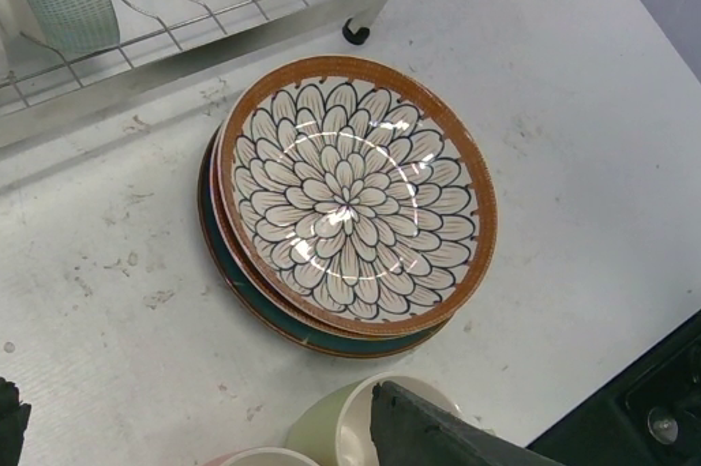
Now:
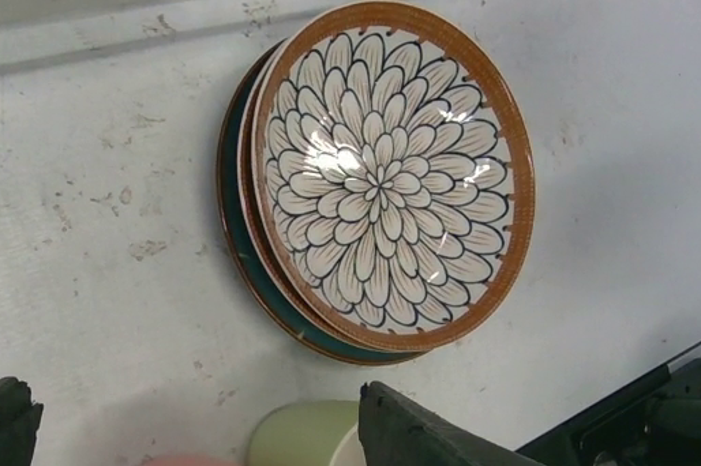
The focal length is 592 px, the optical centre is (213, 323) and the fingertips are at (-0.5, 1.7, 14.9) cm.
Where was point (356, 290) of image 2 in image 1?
[347, 293]
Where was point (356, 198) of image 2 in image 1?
[329, 217]
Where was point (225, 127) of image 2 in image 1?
[199, 183]
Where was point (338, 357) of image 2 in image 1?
[347, 355]
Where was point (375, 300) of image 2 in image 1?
[367, 298]
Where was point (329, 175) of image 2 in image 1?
[300, 204]
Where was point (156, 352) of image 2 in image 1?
[183, 383]
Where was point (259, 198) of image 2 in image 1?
[237, 231]
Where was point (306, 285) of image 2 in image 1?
[296, 295]
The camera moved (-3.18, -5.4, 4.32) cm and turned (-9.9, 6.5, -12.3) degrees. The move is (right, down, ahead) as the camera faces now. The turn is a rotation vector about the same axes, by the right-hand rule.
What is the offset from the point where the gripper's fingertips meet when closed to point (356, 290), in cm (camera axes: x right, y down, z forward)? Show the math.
Match in image 1: (347, 293)
Lens distortion: small
Corrected for the turn = (347, 293) rotated by (9.9, -6.5, 12.3) degrees = (294, 213)
Parallax in y = 213 - 290 = -77 px
Pixels from centre = 213 - 323 = -110 px
Depth = (focal length * move down - pixels from centre * move ahead) / parallax = (592 * (-5.4) - (-110) * 4.32) / (-77) = (-3196.8 - (-475.2)) / (-77) = -2721.6 / (-77) = 35.3 cm
Right of the camera = (x - centre x) * depth / focal length = (356 - 213) * 35.3 / 592 = 8.5 cm
Down from the camera = (y - centre y) * depth / focal length = (290 - 323) * 35.3 / 592 = -2.0 cm
From the fingertips = (right, down, depth) - fingertips = (8.5, -2.0, 35.3) - (-0.5, 1.7, 14.9) = (9.0, -3.7, 20.4) cm
Between the fingers? no
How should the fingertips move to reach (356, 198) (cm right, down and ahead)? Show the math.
Match in image 1: (329, 217)
Lens distortion: small
Corrected for the turn = (329, 217) rotated by (9.9, -6.5, 12.3) degrees = (296, 132)
Parallax in y = 132 - 198 = -66 px
Pixels from centre = 132 - 323 = -191 px
Depth = (focal length * move down - pixels from centre * move ahead) / parallax = (592 * (-5.4) - (-191) * 4.32) / (-66) = (-3196.8 - (-825.12)) / (-66) = -2371.68 / (-66) = 35.9 cm
Right of the camera = (x - centre x) * depth / focal length = (356 - 213) * 35.9 / 592 = 8.7 cm
Down from the camera = (y - centre y) * depth / focal length = (198 - 323) * 35.9 / 592 = -7.6 cm
From the fingertips = (right, down, depth) - fingertips = (8.7, -7.6, 35.9) - (-0.5, 1.7, 14.9) = (9.2, -9.3, 21.0) cm
Between the fingers? no
